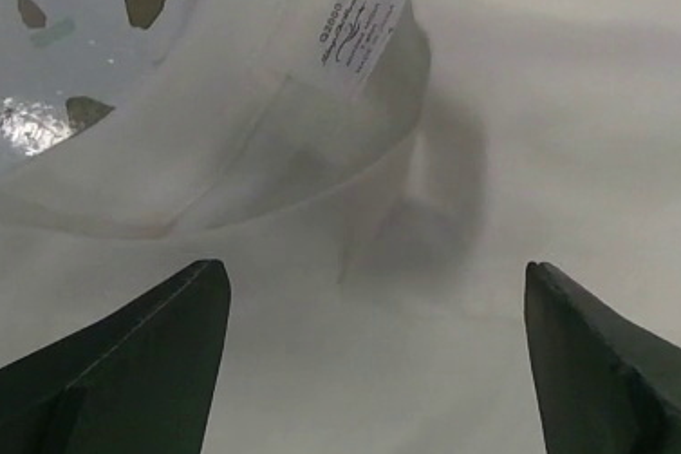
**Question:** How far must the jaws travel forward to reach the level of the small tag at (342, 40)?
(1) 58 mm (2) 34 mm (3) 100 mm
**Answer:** 1

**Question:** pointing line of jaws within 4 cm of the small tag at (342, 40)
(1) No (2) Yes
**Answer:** 2

